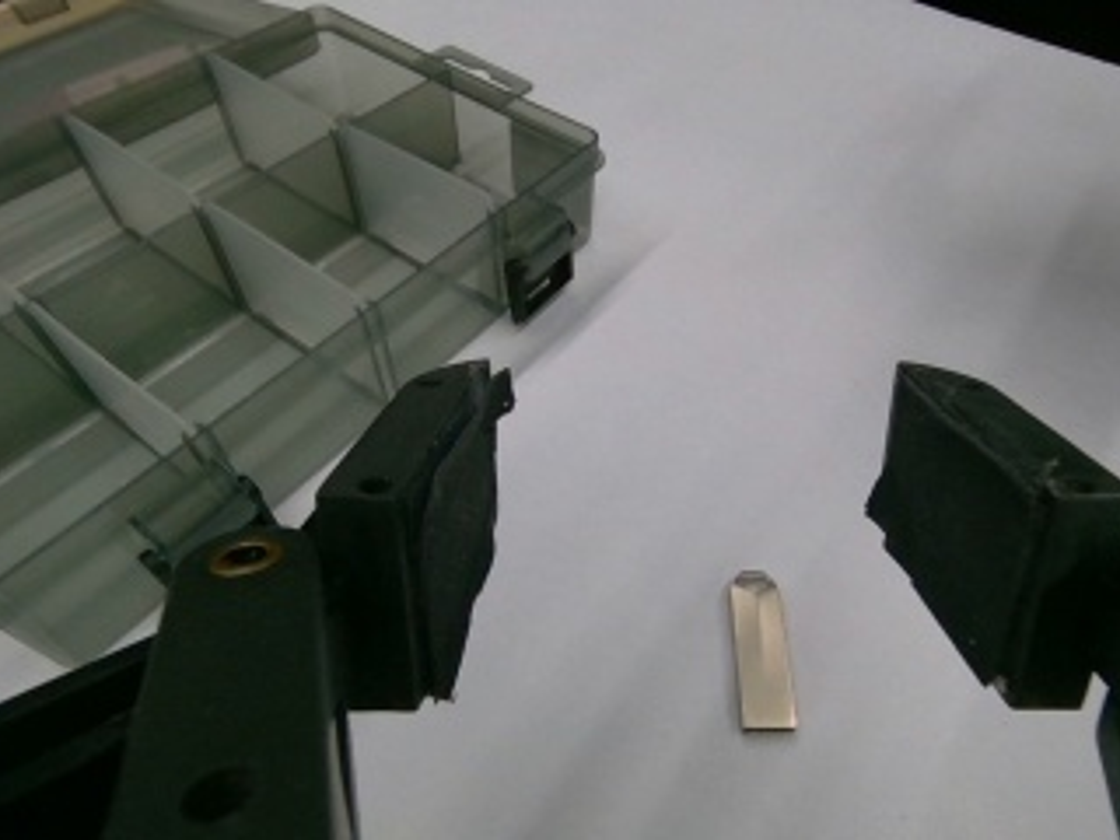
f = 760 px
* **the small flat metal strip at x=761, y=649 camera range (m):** 0.181
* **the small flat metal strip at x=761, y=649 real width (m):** 0.013
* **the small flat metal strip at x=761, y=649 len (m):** 0.037
